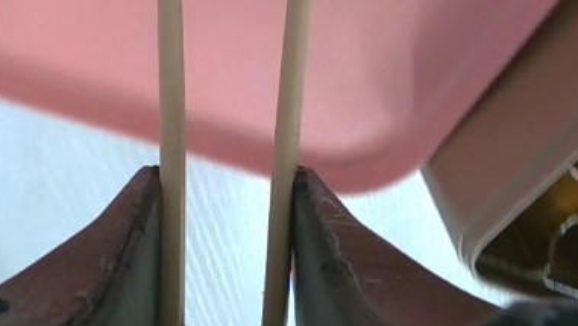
What's the distance from my viewpoint to point (348,278)? Report lengths in cm.
9 cm
Say how far point (70,17) is from point (378,294). Report lengths in cm.
17 cm
Measured from the camera, is point (70,17) farther than point (419,208)? Yes or no?
no
Distance of point (378,294) from the lens? Report lengths in cm.
8 cm
Depth estimate for point (17,88), please. Report lengths in cm.
22 cm
